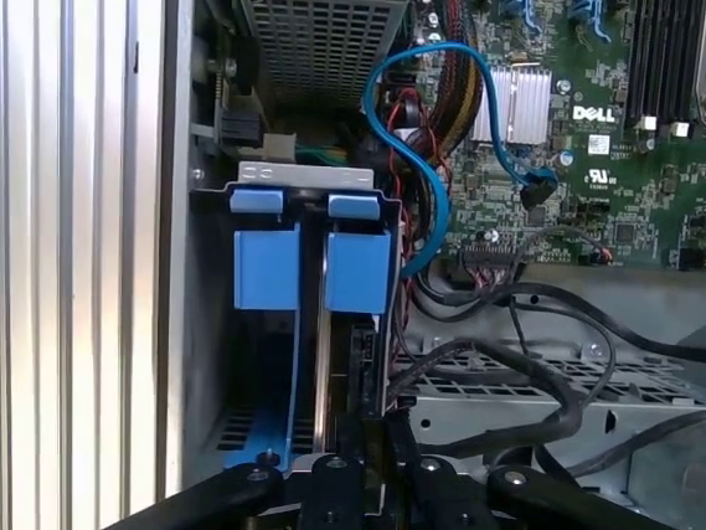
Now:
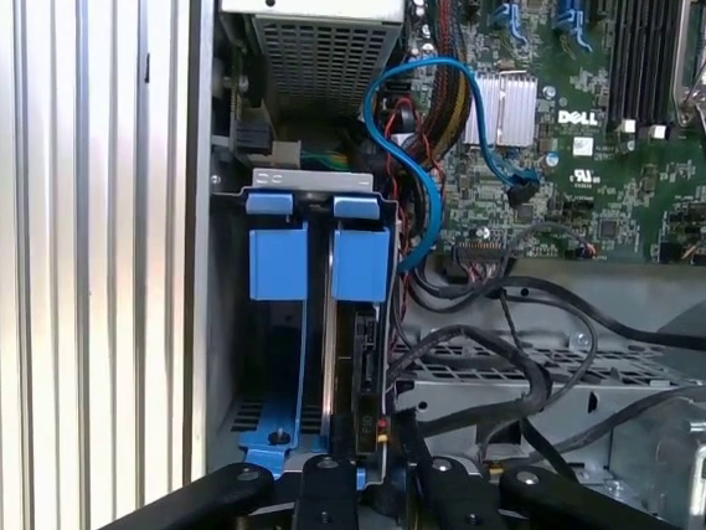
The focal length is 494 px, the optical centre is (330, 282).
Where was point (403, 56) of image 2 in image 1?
[408, 45]
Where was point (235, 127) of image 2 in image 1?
[220, 115]
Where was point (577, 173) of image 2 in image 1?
[592, 173]
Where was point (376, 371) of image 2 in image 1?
[375, 386]
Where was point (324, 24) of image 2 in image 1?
out of view
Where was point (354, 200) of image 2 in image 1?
[352, 198]
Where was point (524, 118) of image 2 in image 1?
[536, 114]
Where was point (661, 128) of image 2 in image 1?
[684, 126]
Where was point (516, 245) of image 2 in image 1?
[526, 249]
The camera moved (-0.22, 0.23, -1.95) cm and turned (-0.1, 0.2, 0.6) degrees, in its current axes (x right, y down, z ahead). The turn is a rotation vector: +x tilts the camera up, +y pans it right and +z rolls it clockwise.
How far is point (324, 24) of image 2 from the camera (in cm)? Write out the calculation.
Match in image 1: out of view, so can't triangulate
Depth ≈ 16.9 cm
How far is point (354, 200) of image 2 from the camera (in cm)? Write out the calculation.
Match in image 1: (352, 198)
Lens distortion: small
Without the rotation = (352, 198) rotated by (0.1, -0.2, -0.6) degrees = (349, 197)
Disparity in x = 349 - 354 = -5 px, too small to triangulate
Depth ≈ 17.9 cm
